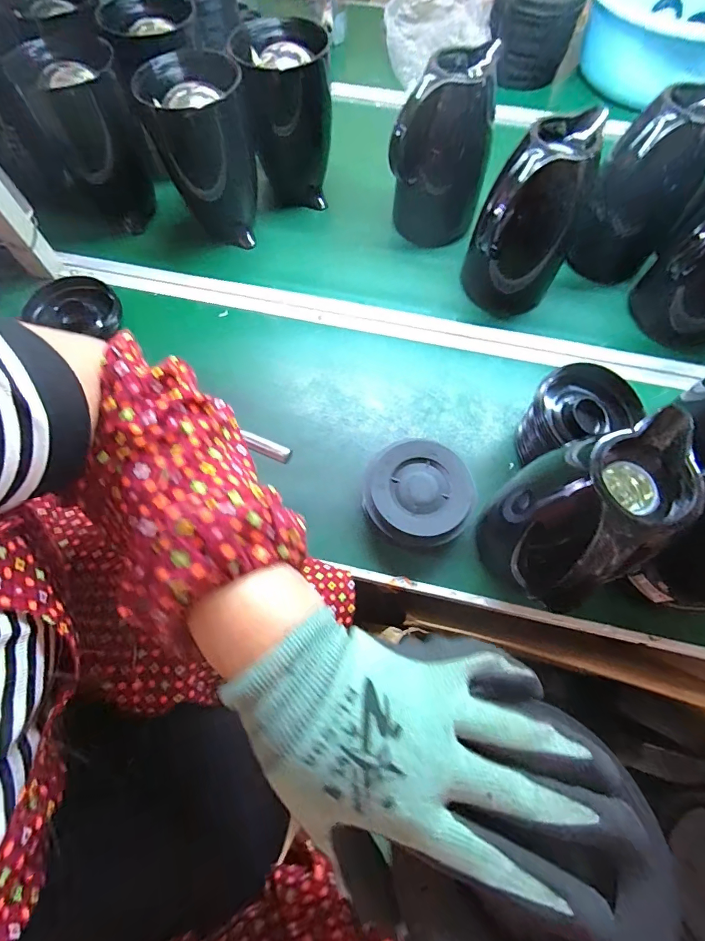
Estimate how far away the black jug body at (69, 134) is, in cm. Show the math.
Edges: (54, 36), (128, 233)
Actual span: about 31.4 cm
Span in the image = sqrt((128 - 54)^2 + (233 - 36)^2) = 210 px
Focal length: about 410 px
Depth = focal length * actual span / span in the image = 410 * 31.4 / 210 = 61.3 cm
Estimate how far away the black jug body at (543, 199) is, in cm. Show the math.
Edges: (571, 114), (492, 316)
Actual span: about 27.7 cm
Span in the image = sqrt((571 - 492)^2 + (316 - 114)^2) = 217 px
Depth = focal length * actual span / span in the image = 410 * 27.7 / 217 = 52.3 cm
